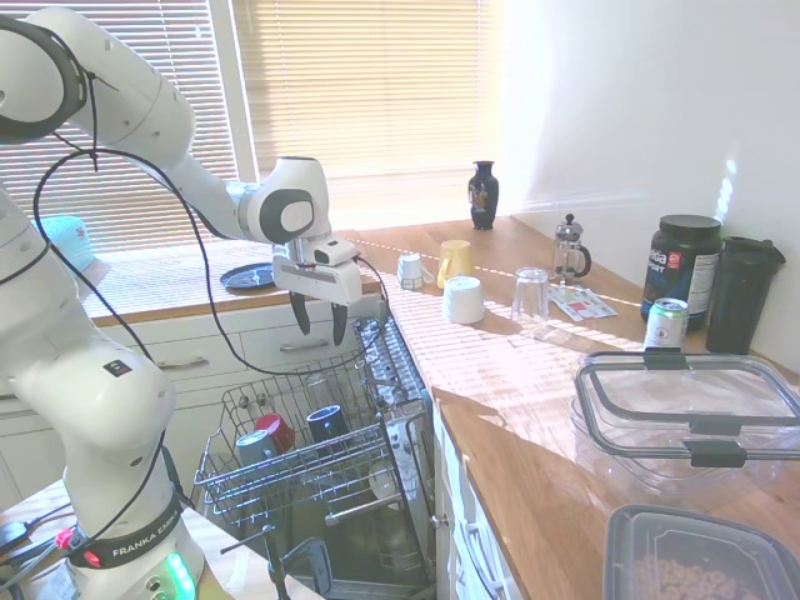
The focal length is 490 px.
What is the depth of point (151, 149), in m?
0.58
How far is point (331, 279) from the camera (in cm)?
87.8
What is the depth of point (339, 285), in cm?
86.8
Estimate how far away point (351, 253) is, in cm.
86.9
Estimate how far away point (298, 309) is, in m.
0.97
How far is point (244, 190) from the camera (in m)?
0.78
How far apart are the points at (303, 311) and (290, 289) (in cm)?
5.4
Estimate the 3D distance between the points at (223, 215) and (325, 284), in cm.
21.0
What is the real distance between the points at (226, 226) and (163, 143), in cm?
22.7
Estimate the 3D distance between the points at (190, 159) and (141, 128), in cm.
18.0
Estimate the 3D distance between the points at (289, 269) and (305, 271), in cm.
4.4
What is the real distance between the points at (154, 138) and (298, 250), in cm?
32.8
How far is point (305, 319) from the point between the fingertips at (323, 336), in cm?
5.1
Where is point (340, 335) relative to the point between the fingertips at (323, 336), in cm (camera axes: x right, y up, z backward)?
3.9, 0.5, 3.4
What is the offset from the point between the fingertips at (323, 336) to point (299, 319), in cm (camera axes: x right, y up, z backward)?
-4.8, 3.5, -0.4
